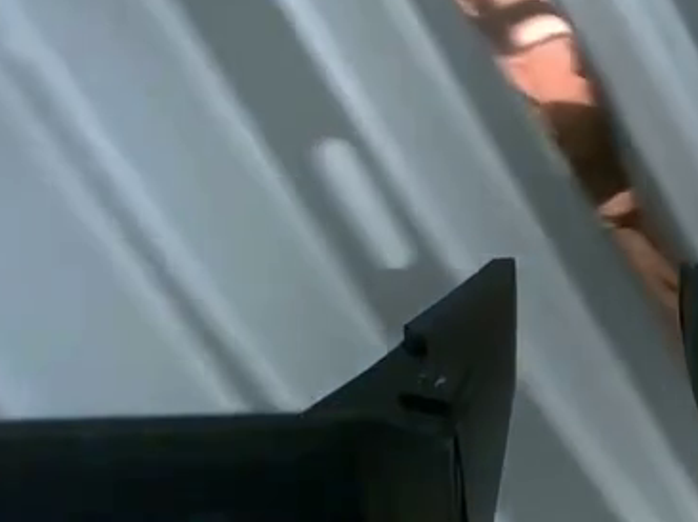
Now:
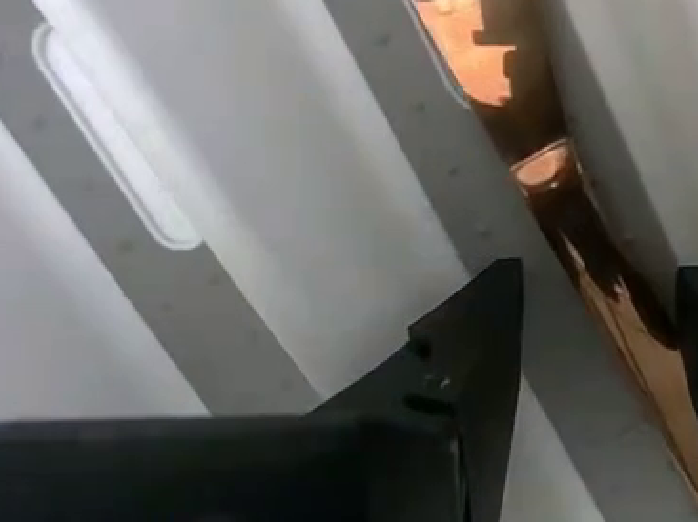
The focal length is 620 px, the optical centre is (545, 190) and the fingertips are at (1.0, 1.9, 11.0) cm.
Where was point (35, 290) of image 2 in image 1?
[314, 299]
